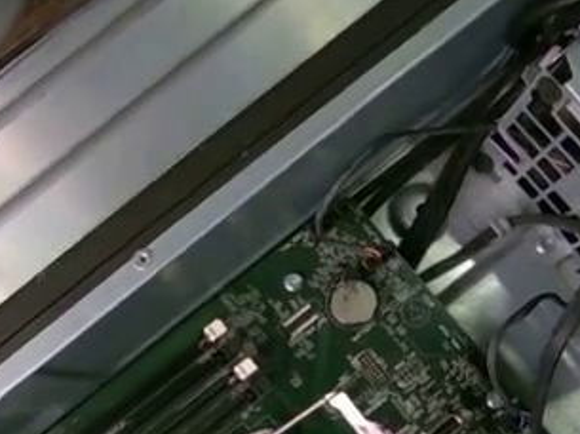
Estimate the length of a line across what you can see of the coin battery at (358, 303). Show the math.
Actual span ~ 2.0 cm
Edges: (329, 303), (377, 303)
Span in the image = 377 - 329 = 48 px
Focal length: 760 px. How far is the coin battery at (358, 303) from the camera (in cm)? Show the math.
Distance = focal length * actual span / span in the image = 760 * 2.0 / 48 = 31.7 cm
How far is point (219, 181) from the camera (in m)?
0.19
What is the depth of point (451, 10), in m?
0.19
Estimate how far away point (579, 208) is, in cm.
30.6
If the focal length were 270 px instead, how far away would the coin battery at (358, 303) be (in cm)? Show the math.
Distance = focal length * actual span / span in the image = 270 * 2.0 / 48 = 11.2 cm
